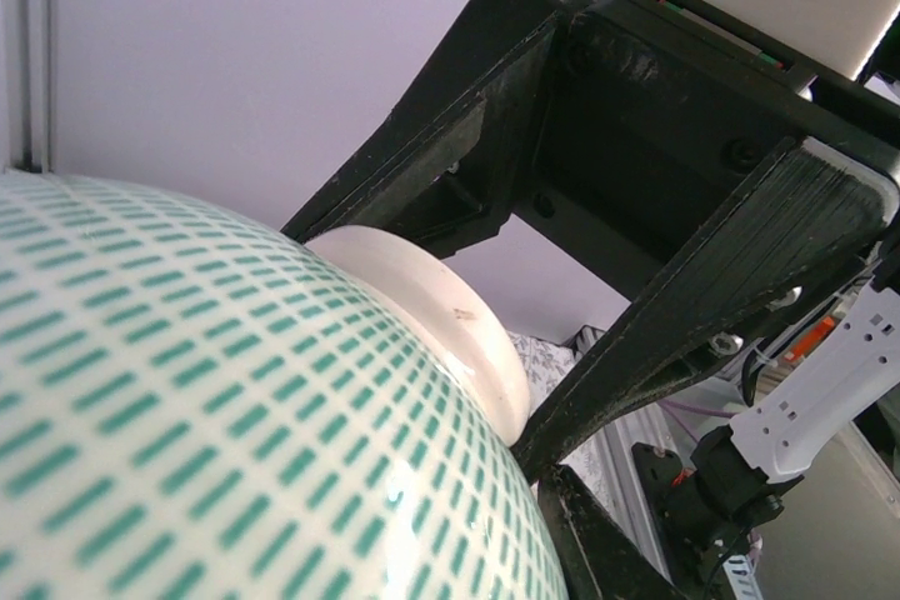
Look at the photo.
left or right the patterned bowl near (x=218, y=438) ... left
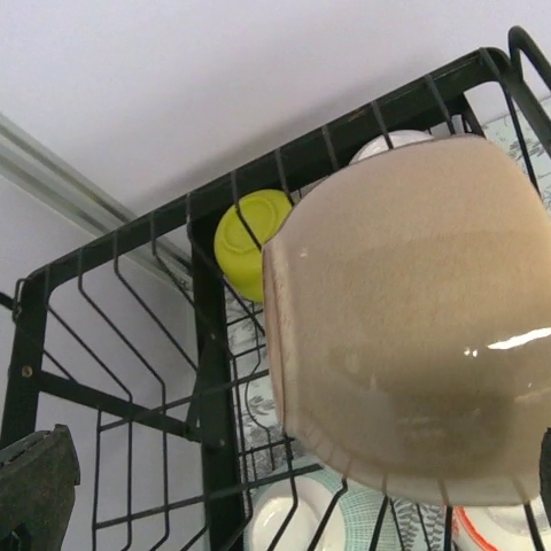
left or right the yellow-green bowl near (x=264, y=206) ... left
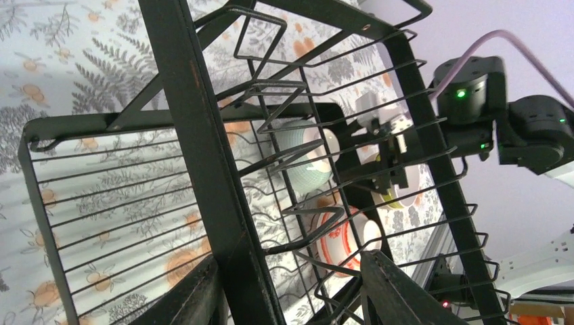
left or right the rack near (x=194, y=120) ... left
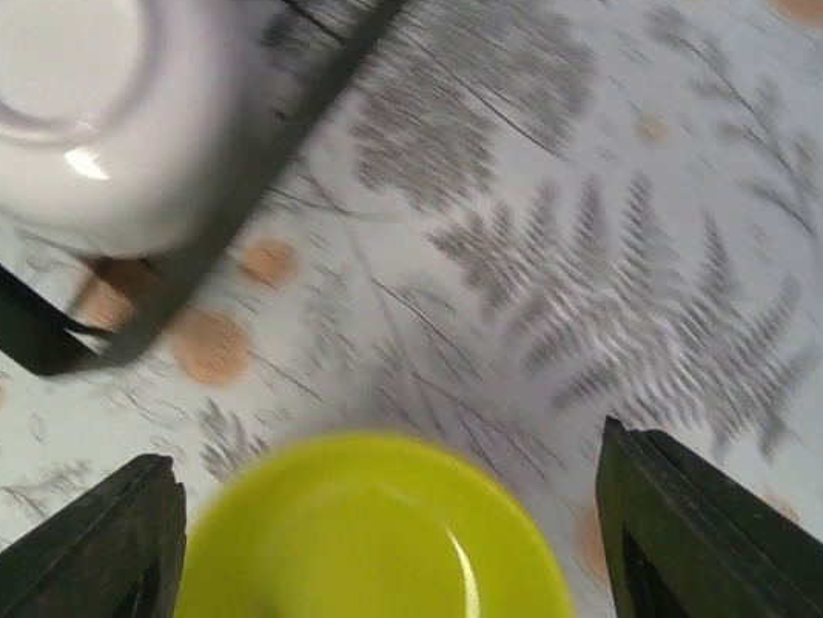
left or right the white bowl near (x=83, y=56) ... left
